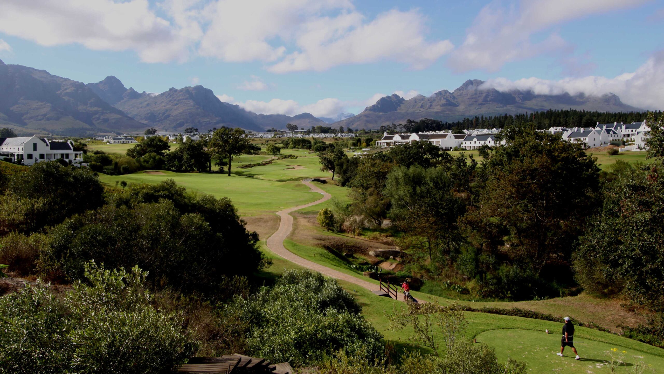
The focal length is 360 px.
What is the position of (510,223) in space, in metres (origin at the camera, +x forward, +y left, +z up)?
(27.69, -13.72, -2.80)

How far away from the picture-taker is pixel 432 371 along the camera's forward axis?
22.9ft

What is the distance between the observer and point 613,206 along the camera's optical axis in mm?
21406

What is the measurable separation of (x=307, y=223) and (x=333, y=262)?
9971 mm

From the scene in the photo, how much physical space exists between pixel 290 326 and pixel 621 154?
7981cm

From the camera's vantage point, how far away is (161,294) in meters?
10.5

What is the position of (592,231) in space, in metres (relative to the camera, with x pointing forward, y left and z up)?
(22.36, -16.16, -2.77)

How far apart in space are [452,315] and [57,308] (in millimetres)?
8084

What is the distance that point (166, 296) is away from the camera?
10719 millimetres

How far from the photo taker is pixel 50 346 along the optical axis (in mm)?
5824

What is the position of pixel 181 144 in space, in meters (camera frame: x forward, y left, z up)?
(76.69, 31.88, 8.96)

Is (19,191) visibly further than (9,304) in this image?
Yes

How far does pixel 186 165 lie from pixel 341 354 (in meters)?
72.0

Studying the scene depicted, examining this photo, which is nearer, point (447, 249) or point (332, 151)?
point (447, 249)

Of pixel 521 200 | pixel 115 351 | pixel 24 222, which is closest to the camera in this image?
pixel 115 351

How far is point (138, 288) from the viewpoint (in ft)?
29.0

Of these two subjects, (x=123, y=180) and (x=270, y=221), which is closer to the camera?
(x=270, y=221)

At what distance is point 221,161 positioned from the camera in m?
76.9

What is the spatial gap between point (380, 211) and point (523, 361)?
29830mm

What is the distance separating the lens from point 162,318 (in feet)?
22.4

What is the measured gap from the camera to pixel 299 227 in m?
33.7

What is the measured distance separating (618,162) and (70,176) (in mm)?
56521

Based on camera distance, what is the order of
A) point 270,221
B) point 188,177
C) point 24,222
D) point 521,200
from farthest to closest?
1. point 188,177
2. point 270,221
3. point 521,200
4. point 24,222
